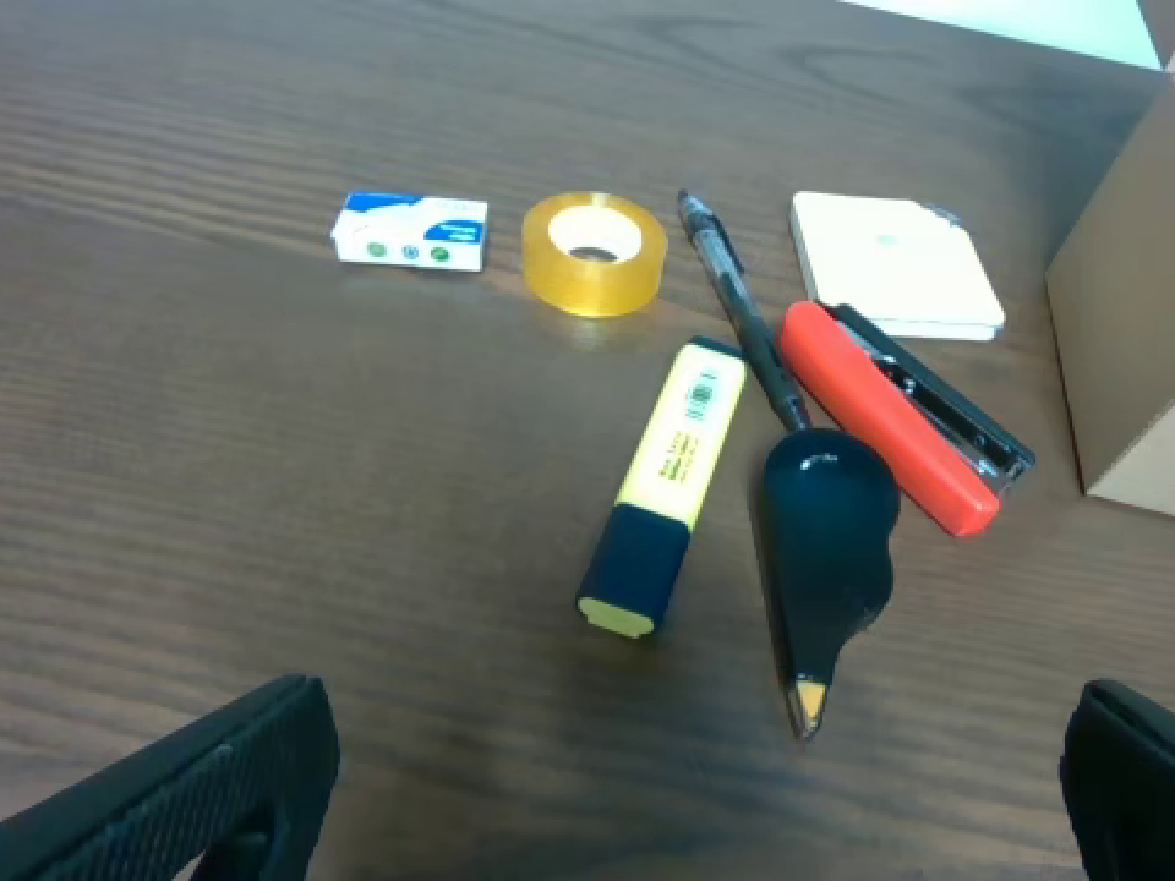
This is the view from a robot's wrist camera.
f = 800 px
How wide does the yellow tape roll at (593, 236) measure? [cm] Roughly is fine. 5
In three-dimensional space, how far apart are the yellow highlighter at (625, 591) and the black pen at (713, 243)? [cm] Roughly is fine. 17
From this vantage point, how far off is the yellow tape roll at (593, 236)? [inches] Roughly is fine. 12
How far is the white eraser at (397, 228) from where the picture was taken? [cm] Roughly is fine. 29
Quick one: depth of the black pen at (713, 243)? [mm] 329
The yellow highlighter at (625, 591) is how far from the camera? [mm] 217
